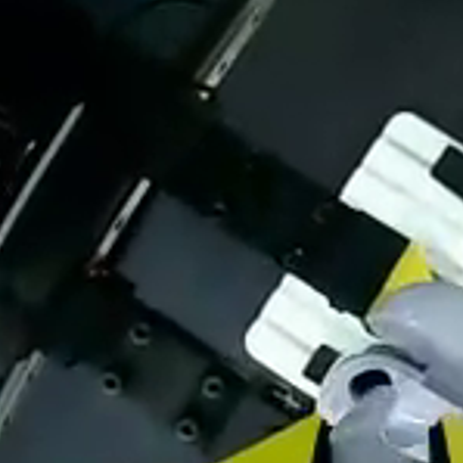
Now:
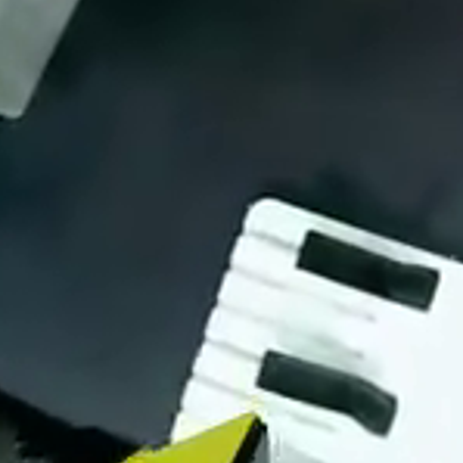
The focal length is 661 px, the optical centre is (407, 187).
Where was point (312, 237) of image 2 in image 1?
[450, 152]
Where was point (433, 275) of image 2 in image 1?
out of view
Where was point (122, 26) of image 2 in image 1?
out of view
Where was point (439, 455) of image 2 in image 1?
out of view
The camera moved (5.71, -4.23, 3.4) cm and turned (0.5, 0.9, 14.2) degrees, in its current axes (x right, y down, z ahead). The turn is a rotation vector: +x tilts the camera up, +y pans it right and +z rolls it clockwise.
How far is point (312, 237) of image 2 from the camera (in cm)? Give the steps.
Match in image 1: (450, 152)
Lens distortion: small
Without the rotation = (450, 152) rotated by (-0.5, -0.9, -14.2) degrees = (430, 150)
Parallax in x = 430 - 312 = 118 px
Pixels from centre = 430 - 407 = 23 px
Depth = (focal length * move right - pixels from centre * move ahead) / parallax = (661 * 5.71 - 23 * 3.4) / 118 = (3774.31 - 78.2) / 118 = 3696.11 / 118 = 31.3 cm
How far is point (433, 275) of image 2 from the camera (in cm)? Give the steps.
Match in image 1: out of view, so can't triangulate
Depth ~ 29.3 cm
